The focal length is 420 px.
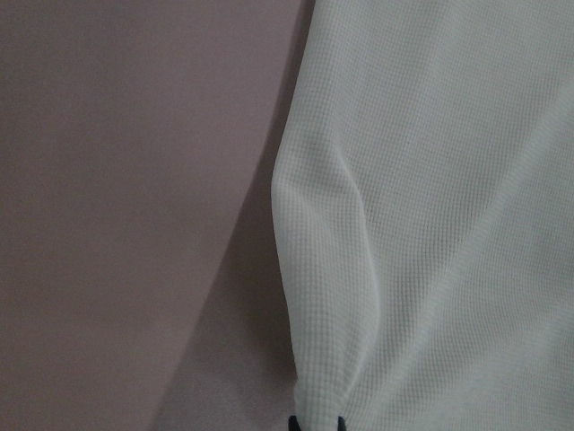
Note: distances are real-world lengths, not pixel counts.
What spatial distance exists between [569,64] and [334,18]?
150 mm

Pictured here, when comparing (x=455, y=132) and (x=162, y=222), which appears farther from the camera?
(x=455, y=132)

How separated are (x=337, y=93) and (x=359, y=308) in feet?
0.36

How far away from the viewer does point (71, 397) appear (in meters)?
0.18

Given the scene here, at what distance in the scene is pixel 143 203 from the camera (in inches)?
7.70

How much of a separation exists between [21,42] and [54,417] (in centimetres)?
16.9

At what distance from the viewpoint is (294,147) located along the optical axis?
0.21 m

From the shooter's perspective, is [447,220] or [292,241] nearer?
[292,241]

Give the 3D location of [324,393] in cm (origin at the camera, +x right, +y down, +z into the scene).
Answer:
(1.3, 6.1, 14.6)

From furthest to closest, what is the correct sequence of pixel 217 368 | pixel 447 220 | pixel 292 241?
pixel 447 220 > pixel 217 368 > pixel 292 241

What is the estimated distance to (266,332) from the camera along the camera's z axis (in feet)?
0.67

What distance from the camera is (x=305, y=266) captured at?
172mm

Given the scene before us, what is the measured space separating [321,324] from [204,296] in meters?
0.07

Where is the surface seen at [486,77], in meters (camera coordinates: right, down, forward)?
(0.114, -0.080, 0.239)

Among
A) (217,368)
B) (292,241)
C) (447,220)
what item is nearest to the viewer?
(292,241)

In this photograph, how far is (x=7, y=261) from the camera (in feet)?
0.60

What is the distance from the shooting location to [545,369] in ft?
0.77

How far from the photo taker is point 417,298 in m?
0.21

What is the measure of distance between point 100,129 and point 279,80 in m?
0.09

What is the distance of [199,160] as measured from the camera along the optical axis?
0.664 ft

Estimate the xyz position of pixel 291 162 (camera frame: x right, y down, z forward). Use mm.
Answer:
(2, -27, 204)

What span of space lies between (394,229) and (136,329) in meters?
0.13

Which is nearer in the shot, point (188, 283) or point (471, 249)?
point (188, 283)
